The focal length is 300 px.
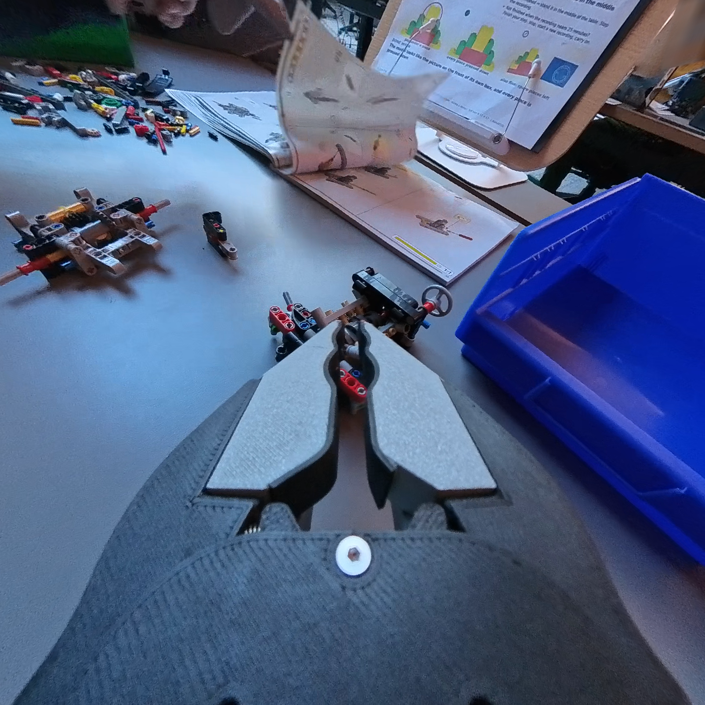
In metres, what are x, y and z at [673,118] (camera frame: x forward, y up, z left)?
(1.184, 0.937, -1.284)

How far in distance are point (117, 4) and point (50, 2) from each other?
0.055 metres

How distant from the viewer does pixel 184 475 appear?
6.6cm

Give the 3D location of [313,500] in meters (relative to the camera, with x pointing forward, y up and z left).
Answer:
(0.073, -0.037, 0.010)

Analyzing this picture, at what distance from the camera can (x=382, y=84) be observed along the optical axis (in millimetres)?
320

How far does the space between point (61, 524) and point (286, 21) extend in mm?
448

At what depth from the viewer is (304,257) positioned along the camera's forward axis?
0.279 m

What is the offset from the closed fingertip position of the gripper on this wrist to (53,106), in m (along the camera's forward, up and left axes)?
(0.203, 0.281, 0.359)

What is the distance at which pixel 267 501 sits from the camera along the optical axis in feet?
0.206

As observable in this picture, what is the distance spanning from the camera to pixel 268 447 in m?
0.073

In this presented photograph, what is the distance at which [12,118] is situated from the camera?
0.317 m

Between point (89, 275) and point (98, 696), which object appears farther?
point (89, 275)

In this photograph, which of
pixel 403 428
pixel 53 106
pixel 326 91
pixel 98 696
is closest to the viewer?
pixel 98 696

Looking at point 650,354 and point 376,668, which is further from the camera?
point 650,354

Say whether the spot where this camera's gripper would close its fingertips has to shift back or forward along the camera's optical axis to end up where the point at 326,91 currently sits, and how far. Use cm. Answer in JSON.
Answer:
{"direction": "forward", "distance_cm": 17.0}

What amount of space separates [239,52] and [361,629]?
96.9 cm

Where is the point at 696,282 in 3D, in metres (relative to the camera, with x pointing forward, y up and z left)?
(0.305, 0.072, -0.354)

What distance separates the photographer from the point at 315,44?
0.977 feet

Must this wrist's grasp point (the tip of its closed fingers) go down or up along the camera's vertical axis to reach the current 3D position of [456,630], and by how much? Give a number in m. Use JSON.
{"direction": "down", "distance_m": 0.053}

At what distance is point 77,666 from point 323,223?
0.334 metres

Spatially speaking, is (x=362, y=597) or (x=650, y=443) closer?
(x=362, y=597)

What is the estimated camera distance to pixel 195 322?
211mm

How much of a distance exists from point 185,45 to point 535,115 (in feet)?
2.408

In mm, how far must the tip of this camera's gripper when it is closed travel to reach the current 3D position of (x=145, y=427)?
127

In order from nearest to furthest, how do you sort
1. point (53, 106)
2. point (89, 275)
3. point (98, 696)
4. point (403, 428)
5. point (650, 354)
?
point (98, 696) < point (403, 428) < point (89, 275) < point (650, 354) < point (53, 106)

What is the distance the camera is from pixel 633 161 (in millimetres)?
1262

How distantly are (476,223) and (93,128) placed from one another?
0.477m
